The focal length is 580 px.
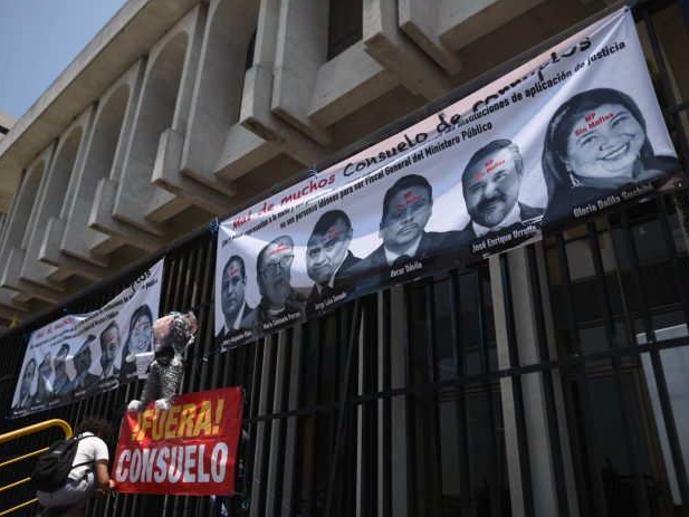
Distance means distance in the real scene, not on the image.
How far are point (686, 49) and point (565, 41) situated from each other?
4575 millimetres

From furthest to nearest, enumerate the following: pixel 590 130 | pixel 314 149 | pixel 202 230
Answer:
pixel 314 149, pixel 202 230, pixel 590 130

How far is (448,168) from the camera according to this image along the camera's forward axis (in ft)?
14.3

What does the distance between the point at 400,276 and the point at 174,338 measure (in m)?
2.63

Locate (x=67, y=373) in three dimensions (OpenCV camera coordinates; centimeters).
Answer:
(-388, 161, 799)

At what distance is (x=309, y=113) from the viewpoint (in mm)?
9676

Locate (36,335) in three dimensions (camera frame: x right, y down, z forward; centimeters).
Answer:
(-497, 124, 918)

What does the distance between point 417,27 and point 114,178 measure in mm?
7725

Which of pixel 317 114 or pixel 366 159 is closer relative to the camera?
pixel 366 159

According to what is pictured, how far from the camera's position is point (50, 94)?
625 inches

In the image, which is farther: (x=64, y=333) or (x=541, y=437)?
(x=64, y=333)

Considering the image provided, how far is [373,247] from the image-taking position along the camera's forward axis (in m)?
4.63

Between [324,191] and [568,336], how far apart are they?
19.3ft

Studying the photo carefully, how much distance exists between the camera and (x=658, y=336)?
3.50 meters

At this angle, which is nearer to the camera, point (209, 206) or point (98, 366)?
point (98, 366)

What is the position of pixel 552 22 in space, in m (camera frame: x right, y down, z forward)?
(2.95, -3.36, 8.46)

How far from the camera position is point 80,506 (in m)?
5.63

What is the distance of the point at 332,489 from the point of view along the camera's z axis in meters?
4.05

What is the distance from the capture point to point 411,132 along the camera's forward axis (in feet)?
15.6

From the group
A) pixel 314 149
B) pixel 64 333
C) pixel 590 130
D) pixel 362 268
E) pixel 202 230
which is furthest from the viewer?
pixel 314 149

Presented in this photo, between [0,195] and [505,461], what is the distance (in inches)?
770

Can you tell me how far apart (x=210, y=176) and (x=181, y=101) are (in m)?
1.90

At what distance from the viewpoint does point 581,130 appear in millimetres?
3660
